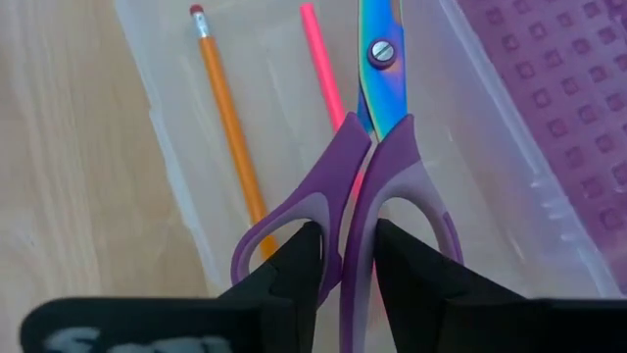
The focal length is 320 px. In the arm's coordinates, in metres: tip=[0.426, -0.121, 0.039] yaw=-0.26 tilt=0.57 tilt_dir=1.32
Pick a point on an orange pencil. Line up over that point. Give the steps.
Orange pencil: pixel (230, 124)
Going straight down, the gripper lands at: (346, 232)
Gap right in the image ≈ -0.054 m
Gap up in the image ≈ 0.055 m
Image right, in the arm's axes = (cos(yaw), sin(yaw)) = (cos(-0.26), sin(-0.26)) = (0.966, -0.257)
Image up, in the arm's axes = (-sin(yaw), cos(yaw)) = (0.257, 0.966)
Move = gap right × image right + gap up × image up = -0.054 × (0.966, -0.257) + 0.055 × (0.257, 0.966) = (-0.038, 0.067) m
Goal = tip + move = (0.426, -0.121) + (-0.038, 0.067) = (0.388, -0.054) m
Length of the move = √((-0.038)² + 0.067²) = 0.077 m
Already lined up (within 0.02 m)? 0.077 ≥ 0.02, so no
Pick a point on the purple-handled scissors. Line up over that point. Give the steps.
Purple-handled scissors: pixel (394, 155)
Going straight down, the gripper lands at: (346, 232)
Gap right in the image ≈ 0.013 m
Gap up in the image ≈ 0.023 m
Image right, in the arm's axes = (cos(yaw), sin(yaw)) = (cos(-0.26), sin(-0.26)) = (0.966, -0.257)
Image up, in the arm's axes = (-sin(yaw), cos(yaw)) = (0.257, 0.966)
Move = gap right × image right + gap up × image up = 0.013 × (0.966, -0.257) + 0.023 × (0.257, 0.966) = (0.018, 0.019) m
Goal = tip + move = (0.426, -0.121) + (0.018, 0.019) = (0.444, -0.102) m
Length of the move = √(0.018² + 0.019²) = 0.026 m
Already lined up (within 0.02 m)? 0.026 ≥ 0.02, so no
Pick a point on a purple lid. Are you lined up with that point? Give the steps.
Purple lid: pixel (549, 88)
Going straight down, the gripper lands at: (346, 232)
Gap right in the image ≈ 0.110 m
Gap up in the image ≈ 0.076 m
Image right, in the arm's axes = (cos(yaw), sin(yaw)) = (cos(-0.26), sin(-0.26)) = (0.966, -0.257)
Image up, in the arm's axes = (-sin(yaw), cos(yaw)) = (0.257, 0.966)
Move = gap right × image right + gap up × image up = 0.110 × (0.966, -0.257) + 0.076 × (0.257, 0.966) = (0.126, 0.045) m
Goal = tip + move = (0.426, -0.121) + (0.126, 0.045) = (0.552, -0.076) m
Length of the move = √(0.126² + 0.045²) = 0.134 m
Lined up (within 0.02 m)? 0.134 ≥ 0.02, so no
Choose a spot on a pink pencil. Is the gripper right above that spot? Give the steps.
Pink pencil: pixel (323, 64)
Going straight down, the gripper lands at: (346, 232)
Gap right in the image ≈ -0.007 m
Gap up in the image ≈ 0.087 m
Image right, in the arm's axes = (cos(yaw), sin(yaw)) = (cos(-0.26), sin(-0.26)) = (0.966, -0.257)
Image up, in the arm's axes = (-sin(yaw), cos(yaw)) = (0.257, 0.966)
Move = gap right × image right + gap up × image up = -0.007 × (0.966, -0.257) + 0.087 × (0.257, 0.966) = (0.016, 0.086) m
Goal = tip + move = (0.426, -0.121) + (0.016, 0.086) = (0.442, -0.035) m
Length of the move = √(0.016² + 0.086²) = 0.087 m
Lined up (within 0.02 m)? 0.087 ≥ 0.02, so no
